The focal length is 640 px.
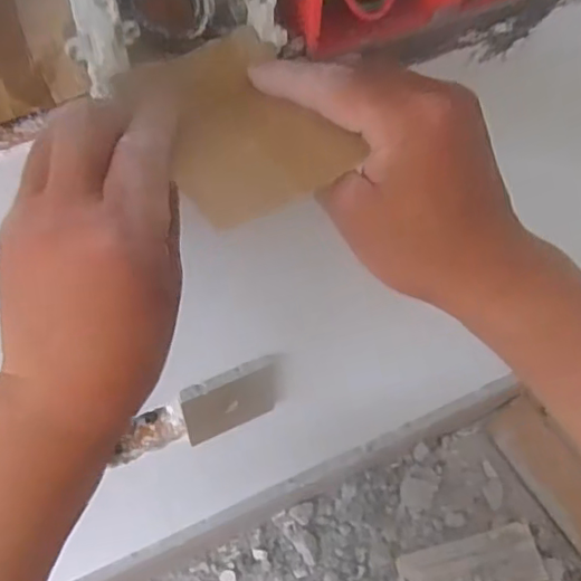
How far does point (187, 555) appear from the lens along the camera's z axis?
0.760 meters

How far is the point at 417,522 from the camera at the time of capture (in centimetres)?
79.9

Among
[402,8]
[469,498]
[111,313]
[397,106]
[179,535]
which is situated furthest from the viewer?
[469,498]

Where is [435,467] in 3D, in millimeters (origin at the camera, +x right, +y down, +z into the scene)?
(185, 229, 836)

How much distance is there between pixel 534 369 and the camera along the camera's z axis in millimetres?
281

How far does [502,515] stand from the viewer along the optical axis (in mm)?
803

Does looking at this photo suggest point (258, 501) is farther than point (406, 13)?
Yes

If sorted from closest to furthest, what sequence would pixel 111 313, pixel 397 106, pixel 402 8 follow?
1. pixel 111 313
2. pixel 397 106
3. pixel 402 8

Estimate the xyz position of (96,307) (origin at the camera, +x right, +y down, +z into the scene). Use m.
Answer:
(-0.071, 0.006, 0.230)

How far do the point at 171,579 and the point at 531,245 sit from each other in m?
0.630

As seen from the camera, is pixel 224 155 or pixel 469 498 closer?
pixel 224 155

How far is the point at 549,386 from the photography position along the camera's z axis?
281 millimetres

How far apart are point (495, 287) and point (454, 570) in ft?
1.945

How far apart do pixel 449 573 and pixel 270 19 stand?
66.9 centimetres

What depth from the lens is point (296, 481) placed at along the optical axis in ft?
2.469

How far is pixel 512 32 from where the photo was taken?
39.4cm

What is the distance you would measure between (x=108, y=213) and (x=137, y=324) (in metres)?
0.044

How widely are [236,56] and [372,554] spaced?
0.640m

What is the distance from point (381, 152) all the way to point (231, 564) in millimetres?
627

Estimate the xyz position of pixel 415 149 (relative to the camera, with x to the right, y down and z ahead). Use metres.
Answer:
(0.048, -0.055, 0.262)

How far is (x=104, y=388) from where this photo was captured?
241 mm

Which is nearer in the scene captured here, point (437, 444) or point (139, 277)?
point (139, 277)

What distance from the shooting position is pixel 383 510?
802mm
